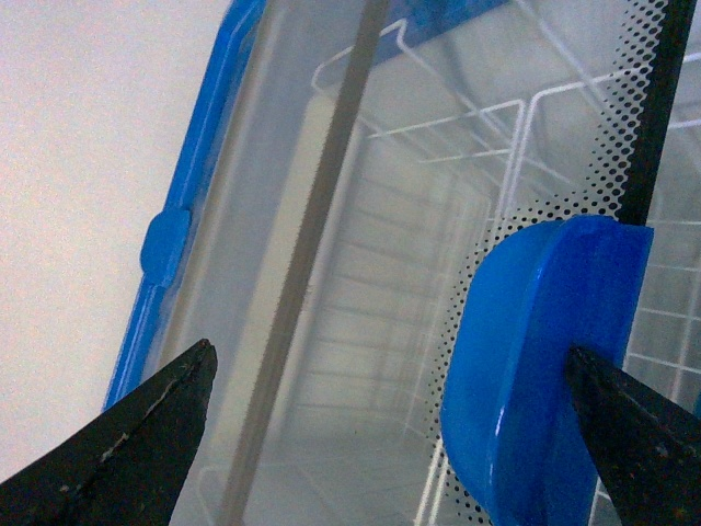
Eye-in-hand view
How far is the handle at (x=548, y=361) from the end effector fingertips, in centimetres? No need to be exact. -> 4
